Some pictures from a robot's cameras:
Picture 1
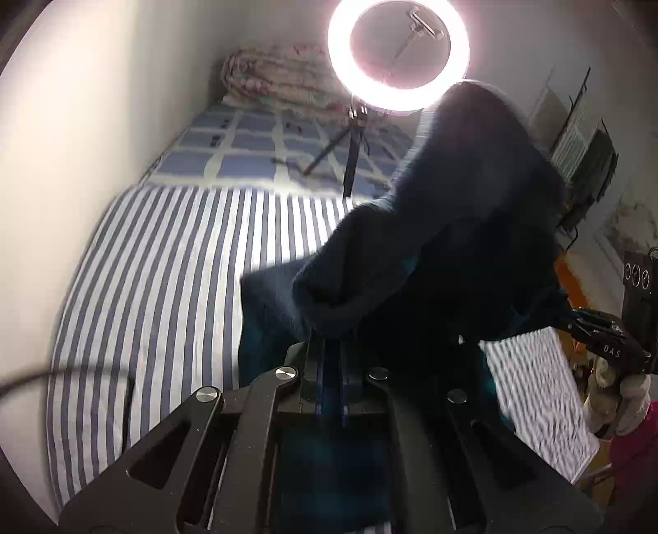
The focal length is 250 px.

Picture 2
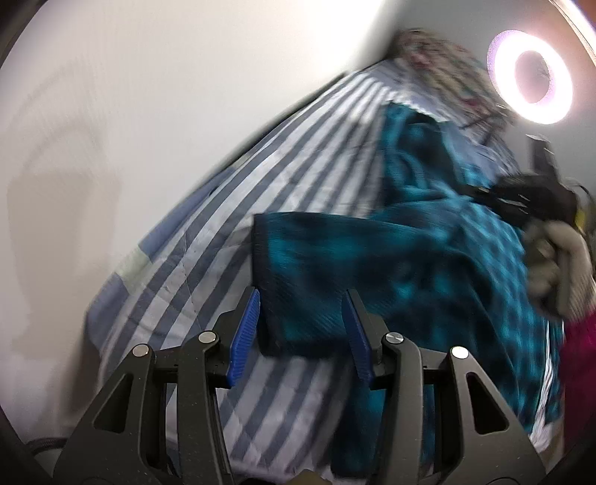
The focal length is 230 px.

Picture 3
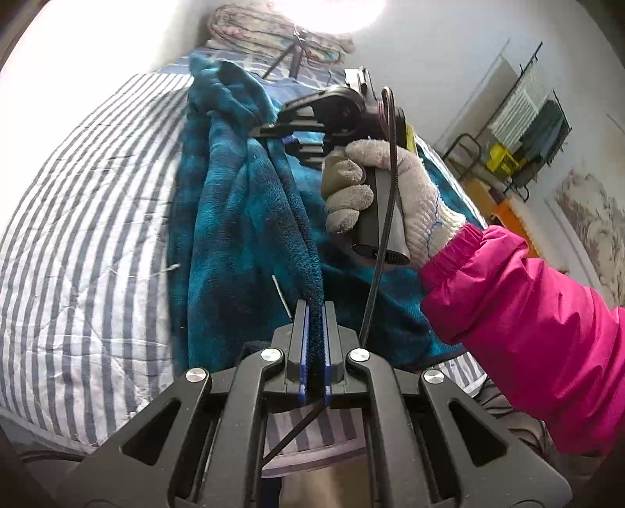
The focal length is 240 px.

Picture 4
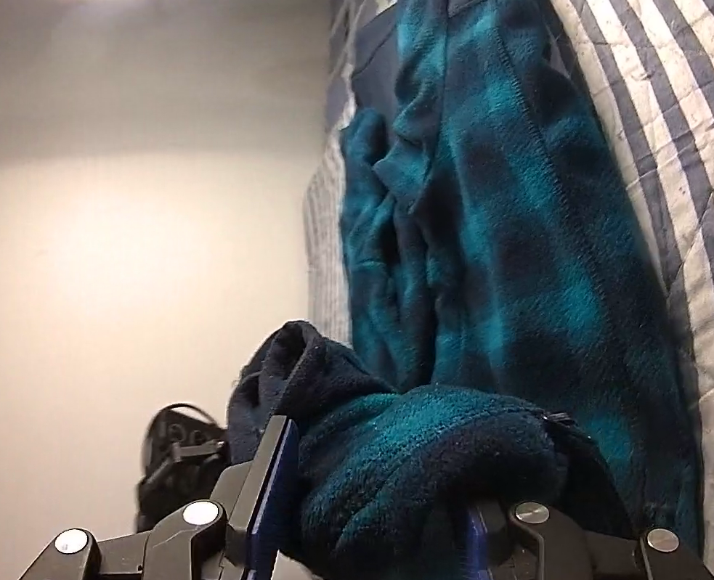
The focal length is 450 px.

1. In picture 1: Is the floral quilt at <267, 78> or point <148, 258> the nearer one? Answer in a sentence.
The floral quilt at <267, 78> and point <148, 258> differ in depth, and the closer of them is point <148, 258>.
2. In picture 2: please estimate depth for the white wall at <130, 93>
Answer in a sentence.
The white wall at <130, 93> lies at roughly 9.3 cm from the camera.
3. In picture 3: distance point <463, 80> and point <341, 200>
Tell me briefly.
Point <463, 80> and point <341, 200> are 287.8 cm apart.
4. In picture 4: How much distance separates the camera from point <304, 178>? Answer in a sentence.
Relative to the camera, point <304, 178> sits at a depth of 74.7 cm.
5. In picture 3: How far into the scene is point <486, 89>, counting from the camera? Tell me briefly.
Along the camera's viewing axis, point <486, 89> is 181.2 cm out.
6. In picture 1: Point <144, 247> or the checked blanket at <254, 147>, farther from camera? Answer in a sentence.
Comparing the checked blanket at <254, 147> and point <144, 247>, the more distant object is the checked blanket at <254, 147>.
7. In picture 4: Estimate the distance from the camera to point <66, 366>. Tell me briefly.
The z-distance from the camera to point <66, 366> is 55.9 cm.
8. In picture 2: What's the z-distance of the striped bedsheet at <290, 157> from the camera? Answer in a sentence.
Relative to the camera, the striped bedsheet at <290, 157> sits at a depth of 28.8 cm.
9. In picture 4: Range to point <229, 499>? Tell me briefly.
The distance from the camera to point <229, 499> is 8.1 cm.
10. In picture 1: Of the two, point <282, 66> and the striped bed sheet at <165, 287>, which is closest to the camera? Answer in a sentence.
Of point <282, 66> and the striped bed sheet at <165, 287>, the shallower in depth is the striped bed sheet at <165, 287>.
